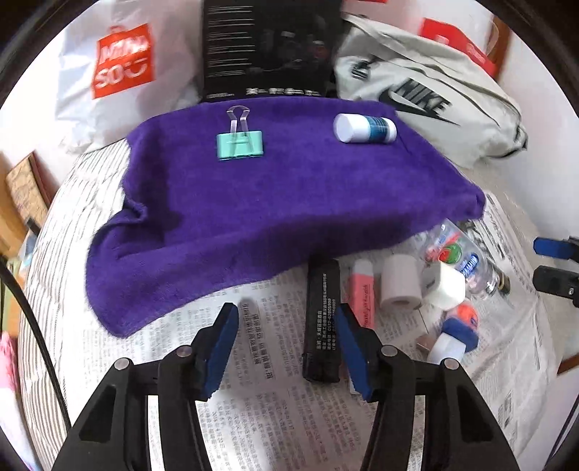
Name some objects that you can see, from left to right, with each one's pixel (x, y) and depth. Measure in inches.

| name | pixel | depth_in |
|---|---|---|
| purple towel | [191, 224] | 6.2 |
| teal binder clip | [234, 144] | 7.7 |
| black box | [321, 357] | 4.4 |
| pink tube | [362, 298] | 5.2 |
| white tape roll | [401, 291] | 4.8 |
| white cube | [443, 287] | 4.9 |
| clear plastic bottle | [446, 243] | 5.7 |

